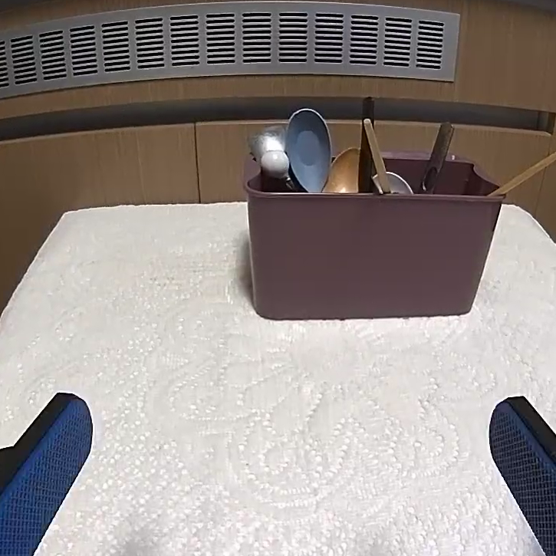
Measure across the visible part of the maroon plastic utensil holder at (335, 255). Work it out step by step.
True span ≈ 17.2 cm
Edges: (249, 240), (492, 236)
Apparent span = √((492 − 249)² + (240 − 236)²) = 243 px
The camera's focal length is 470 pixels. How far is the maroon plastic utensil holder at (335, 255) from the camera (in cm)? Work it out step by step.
Distance from the camera = focal length × true span / apparent span = 470 × 17.2 / 243 = 33.3 cm
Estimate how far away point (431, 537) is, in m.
0.20
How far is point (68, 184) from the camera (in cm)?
49.8
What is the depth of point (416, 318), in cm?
35.0
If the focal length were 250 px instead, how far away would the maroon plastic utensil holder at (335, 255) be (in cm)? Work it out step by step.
Distance from the camera = focal length × true span / apparent span = 250 × 17.2 / 243 = 17.7 cm
